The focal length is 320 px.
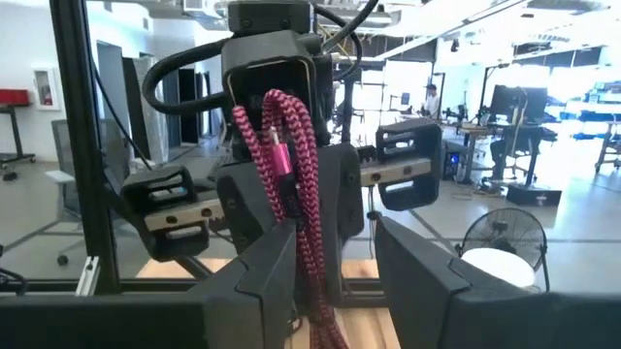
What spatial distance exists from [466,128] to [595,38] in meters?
2.097

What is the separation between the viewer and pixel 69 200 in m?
2.197

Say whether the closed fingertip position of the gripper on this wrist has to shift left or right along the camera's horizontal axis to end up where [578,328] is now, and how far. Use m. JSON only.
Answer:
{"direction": "right", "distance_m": 0.021}

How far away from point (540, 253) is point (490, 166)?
2.583 m

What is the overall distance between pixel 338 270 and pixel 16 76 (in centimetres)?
631.1

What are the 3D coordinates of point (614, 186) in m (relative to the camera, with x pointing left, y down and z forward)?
(-4.268, 0.133, 4.343)

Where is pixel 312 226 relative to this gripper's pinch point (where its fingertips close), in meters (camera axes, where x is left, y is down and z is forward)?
(0.009, -0.001, 0.004)

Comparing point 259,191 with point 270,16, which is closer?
point 259,191

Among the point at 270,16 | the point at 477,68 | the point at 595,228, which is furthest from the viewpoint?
the point at 477,68

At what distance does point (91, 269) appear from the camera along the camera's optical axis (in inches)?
20.92

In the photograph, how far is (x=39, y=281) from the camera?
1.973 feet

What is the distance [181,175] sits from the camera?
175mm

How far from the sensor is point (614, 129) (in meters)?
4.371

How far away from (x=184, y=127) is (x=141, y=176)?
6.011 meters

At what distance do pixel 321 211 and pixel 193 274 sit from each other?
1.657ft

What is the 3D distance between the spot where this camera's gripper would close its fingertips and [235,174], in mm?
69

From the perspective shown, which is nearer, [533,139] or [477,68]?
[533,139]

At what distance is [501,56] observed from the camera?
4.666m

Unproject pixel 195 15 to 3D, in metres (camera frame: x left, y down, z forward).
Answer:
(1.926, -2.758, 5.346)

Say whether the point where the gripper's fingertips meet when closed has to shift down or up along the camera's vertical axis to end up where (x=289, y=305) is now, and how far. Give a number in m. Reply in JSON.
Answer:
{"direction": "down", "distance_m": 0.018}

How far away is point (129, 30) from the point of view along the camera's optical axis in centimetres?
508.3

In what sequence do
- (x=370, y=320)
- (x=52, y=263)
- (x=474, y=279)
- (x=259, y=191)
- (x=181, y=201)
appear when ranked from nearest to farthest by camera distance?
(x=474, y=279)
(x=259, y=191)
(x=181, y=201)
(x=370, y=320)
(x=52, y=263)

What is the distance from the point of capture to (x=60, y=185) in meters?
2.103

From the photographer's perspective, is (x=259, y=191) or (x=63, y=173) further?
(x=63, y=173)

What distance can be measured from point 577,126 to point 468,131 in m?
1.614

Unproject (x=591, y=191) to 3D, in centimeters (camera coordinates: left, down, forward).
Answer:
(-397.0, 20.2, 436.5)

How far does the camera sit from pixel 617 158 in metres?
4.447
